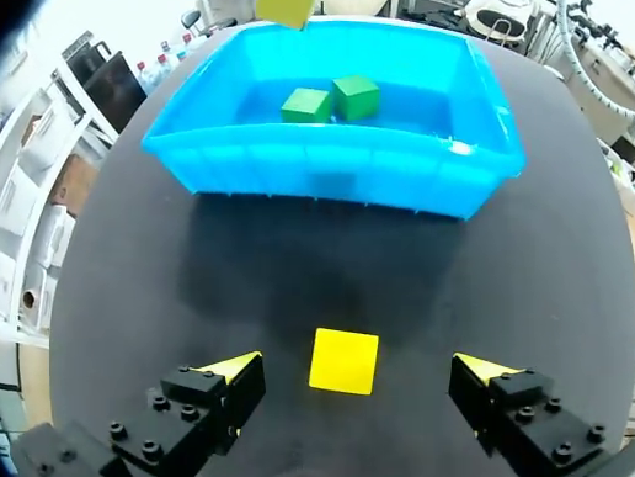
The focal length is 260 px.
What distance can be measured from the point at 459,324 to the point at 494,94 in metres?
0.15

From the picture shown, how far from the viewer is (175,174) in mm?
171

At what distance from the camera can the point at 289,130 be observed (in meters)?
0.12

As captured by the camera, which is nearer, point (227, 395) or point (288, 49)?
point (227, 395)

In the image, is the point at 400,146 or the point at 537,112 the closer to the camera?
the point at 400,146

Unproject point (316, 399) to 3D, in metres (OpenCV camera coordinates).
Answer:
(-0.003, 0.095, 0.132)

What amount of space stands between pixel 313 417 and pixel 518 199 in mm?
227

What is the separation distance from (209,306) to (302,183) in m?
0.10

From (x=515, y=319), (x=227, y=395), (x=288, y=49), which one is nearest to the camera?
(x=227, y=395)

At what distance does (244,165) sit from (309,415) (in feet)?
0.51

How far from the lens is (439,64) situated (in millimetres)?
186

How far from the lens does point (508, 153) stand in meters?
0.10

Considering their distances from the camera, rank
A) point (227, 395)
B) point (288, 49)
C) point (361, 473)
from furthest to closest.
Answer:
point (288, 49) → point (361, 473) → point (227, 395)

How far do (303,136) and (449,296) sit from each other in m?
0.13

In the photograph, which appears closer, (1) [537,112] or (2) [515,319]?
(2) [515,319]

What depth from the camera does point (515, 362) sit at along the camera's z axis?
0.395ft

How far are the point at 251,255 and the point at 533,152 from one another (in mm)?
281

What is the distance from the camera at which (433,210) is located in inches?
6.24

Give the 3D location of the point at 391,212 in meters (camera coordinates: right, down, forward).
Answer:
(0.051, -0.018, 0.173)

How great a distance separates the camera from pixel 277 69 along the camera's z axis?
9.25 inches

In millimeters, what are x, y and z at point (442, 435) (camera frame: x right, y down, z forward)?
(73, 121, 111)

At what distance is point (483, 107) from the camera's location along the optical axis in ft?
0.43

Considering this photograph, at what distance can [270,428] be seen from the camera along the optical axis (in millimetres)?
128
